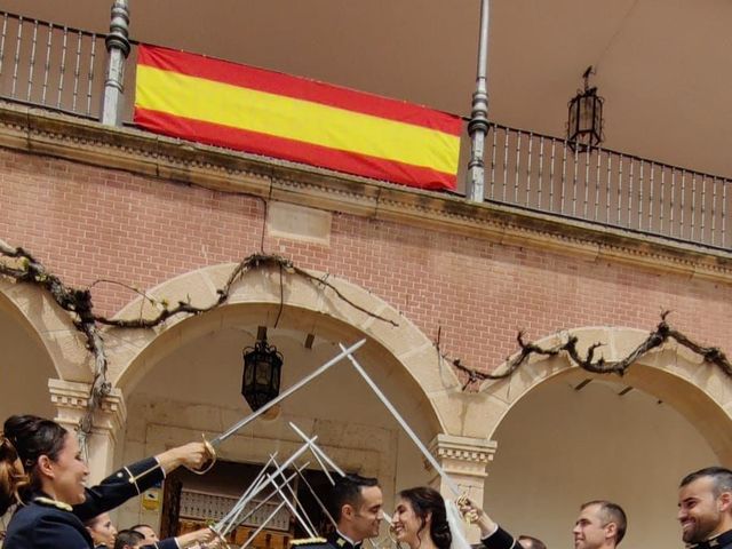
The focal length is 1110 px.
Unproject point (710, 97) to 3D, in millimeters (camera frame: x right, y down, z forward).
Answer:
(4324, -2216, 13961)

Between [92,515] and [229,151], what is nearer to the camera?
[92,515]

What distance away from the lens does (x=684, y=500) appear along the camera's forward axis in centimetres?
446

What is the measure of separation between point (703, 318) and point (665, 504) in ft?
10.3

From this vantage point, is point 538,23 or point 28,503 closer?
point 28,503

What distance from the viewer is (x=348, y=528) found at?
16.6 feet

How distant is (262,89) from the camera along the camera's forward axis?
9711mm

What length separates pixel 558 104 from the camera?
45.1ft

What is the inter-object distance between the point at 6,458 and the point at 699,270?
8.27 metres

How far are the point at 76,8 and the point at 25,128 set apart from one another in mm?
3657

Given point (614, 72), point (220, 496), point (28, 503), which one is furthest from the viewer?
point (614, 72)

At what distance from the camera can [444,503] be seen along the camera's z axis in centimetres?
520

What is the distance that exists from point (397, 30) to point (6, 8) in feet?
14.2

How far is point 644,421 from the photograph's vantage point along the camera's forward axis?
42.6 feet

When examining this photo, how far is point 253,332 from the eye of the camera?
11.5 m

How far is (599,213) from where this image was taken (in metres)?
13.7

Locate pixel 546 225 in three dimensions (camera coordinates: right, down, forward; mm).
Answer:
(1643, -443, 10156)

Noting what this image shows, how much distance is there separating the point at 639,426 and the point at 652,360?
114 inches

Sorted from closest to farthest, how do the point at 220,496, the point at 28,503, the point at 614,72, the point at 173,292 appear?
the point at 28,503 → the point at 173,292 → the point at 220,496 → the point at 614,72

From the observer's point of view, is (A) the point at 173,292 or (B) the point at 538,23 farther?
(B) the point at 538,23

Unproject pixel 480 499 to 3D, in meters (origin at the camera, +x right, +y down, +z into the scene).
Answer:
(0.97, 1.89, 9.35)

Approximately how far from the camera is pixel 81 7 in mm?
12125

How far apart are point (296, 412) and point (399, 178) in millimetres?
2992
